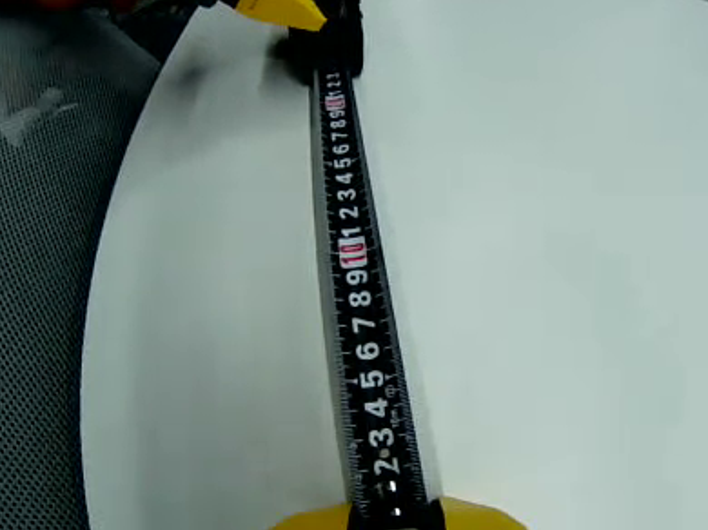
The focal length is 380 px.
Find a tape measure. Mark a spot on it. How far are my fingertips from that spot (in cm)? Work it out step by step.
Where the fingertips would meet: pixel (408, 498), depth: about 12.5 cm
Tape measure: pixel (374, 412), depth: about 12.7 cm
Forward = object depth - fingertip depth = 12.7 - 12.5 = 0.2 cm
Right of the fingertips: about -1.2 cm
Down from the fingertips: about -3.2 cm
Distance = sqrt(forward^2 + right^2 + down^2) = sqrt(0.2^2 + (-1.2)^2 + (-3.2)^2) = 3.4 cm
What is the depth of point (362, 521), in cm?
10.8
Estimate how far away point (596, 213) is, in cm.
16.9
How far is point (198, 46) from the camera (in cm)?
25.1
